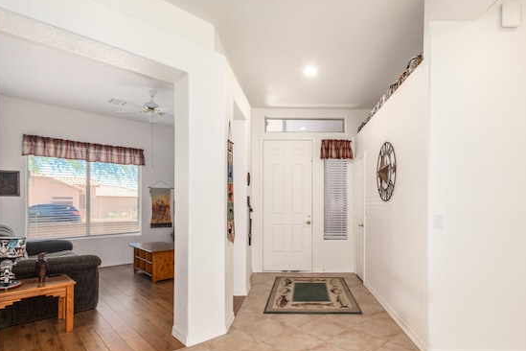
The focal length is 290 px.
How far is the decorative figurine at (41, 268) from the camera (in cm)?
287.0
